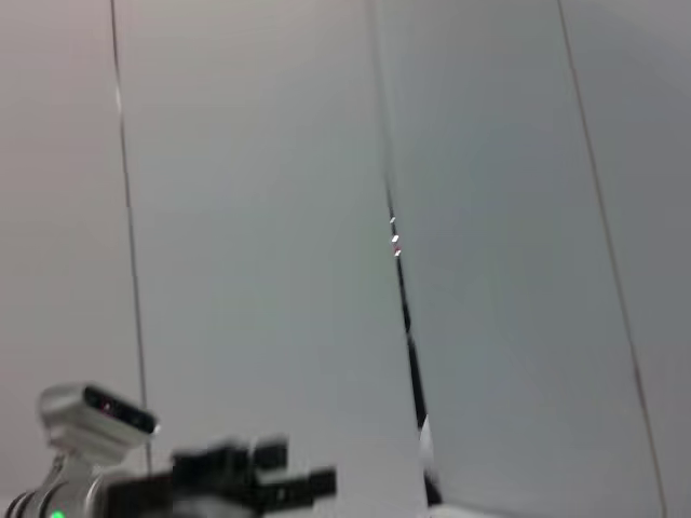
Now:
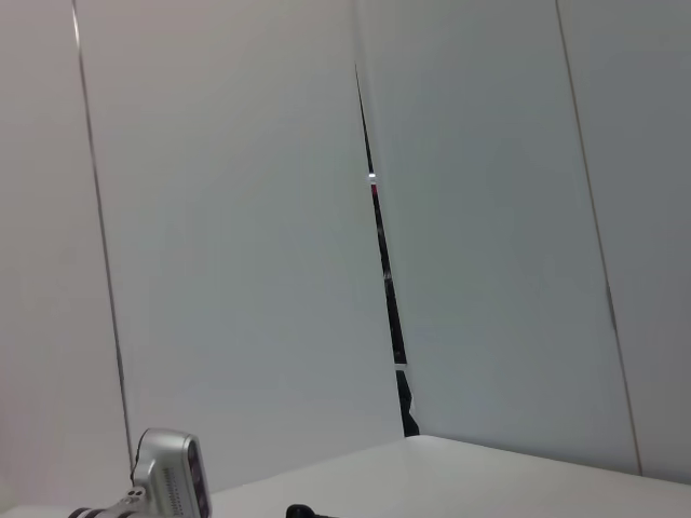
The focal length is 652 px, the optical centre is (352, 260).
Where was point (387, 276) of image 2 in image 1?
[411, 342]
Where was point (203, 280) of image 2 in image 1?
[231, 341]
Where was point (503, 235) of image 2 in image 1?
[529, 307]
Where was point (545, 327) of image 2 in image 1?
[572, 402]
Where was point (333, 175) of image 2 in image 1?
[360, 241]
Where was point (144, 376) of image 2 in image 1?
[168, 437]
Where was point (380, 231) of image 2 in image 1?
[405, 297]
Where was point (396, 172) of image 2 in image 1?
[423, 239]
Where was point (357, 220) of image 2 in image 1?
[383, 286]
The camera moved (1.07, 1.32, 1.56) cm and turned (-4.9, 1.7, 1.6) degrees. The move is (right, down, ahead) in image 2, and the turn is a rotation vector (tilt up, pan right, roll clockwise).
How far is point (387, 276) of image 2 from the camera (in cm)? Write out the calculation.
Match in image 1: (411, 342)
Lens distortion: small
With the camera's turn undone = (411, 342) rotated by (4.9, -1.7, -1.6) degrees = (393, 284)
Disparity in y = 284 - 276 = 8 px, too small to triangulate
Depth by eye ≈ 104.9 cm
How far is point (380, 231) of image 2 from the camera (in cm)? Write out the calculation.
Match in image 1: (405, 297)
Lens distortion: small
With the camera's turn undone = (405, 297) rotated by (4.9, -1.7, -1.6) degrees = (386, 240)
Disparity in y = 240 - 231 = 9 px, too small to triangulate
Depth by eye ≈ 105.5 cm
